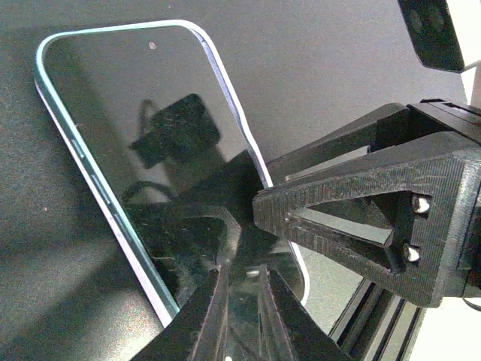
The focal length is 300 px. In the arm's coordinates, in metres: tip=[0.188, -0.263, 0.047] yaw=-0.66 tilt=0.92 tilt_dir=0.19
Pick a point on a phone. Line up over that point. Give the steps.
Phone: pixel (139, 97)
Going straight down, the gripper lands at: (186, 274)
Error right in the picture ≈ -0.025 m
Error up in the picture ≈ 0.072 m
Picture right, in the arm's axes = (cos(yaw), sin(yaw)) = (cos(-0.66), sin(-0.66)) = (0.790, -0.613)
Picture up, in the arm's axes = (-sin(yaw), cos(yaw)) = (0.613, 0.790)
Move = error right × picture right + error up × picture up = -0.025 × (0.790, -0.613) + 0.072 × (0.613, 0.790) = (0.024, 0.072) m
Goal = tip + move = (0.188, -0.263) + (0.024, 0.072) = (0.212, -0.191) m
Distance to move = √(0.024² + 0.072²) = 0.076 m
Lined up to begin with (within 0.02 m)? 0.076 ≥ 0.02, so no
